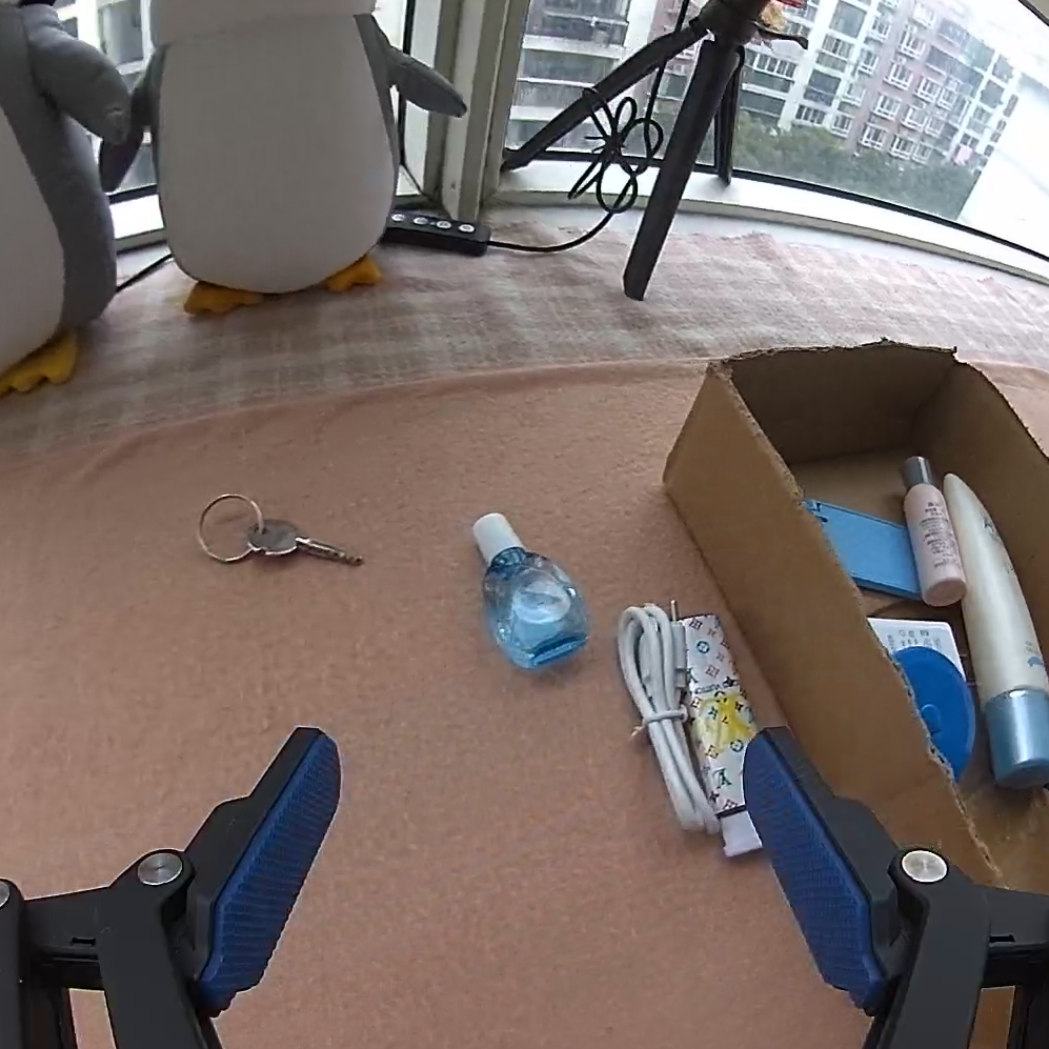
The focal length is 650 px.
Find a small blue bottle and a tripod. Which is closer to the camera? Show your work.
Small blue bottle: pixel (533, 606), depth ≈ 19.9 cm
Tripod: pixel (726, 22), depth ≈ 25.0 cm
Depths: 19.9 < 25.0
Answer: small blue bottle
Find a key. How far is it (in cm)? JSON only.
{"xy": [277, 540], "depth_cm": 21.1}
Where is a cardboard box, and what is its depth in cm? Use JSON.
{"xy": [755, 483], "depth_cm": 19.4}
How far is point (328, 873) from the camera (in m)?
0.16
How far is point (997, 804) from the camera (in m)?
0.19
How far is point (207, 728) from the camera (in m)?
0.17
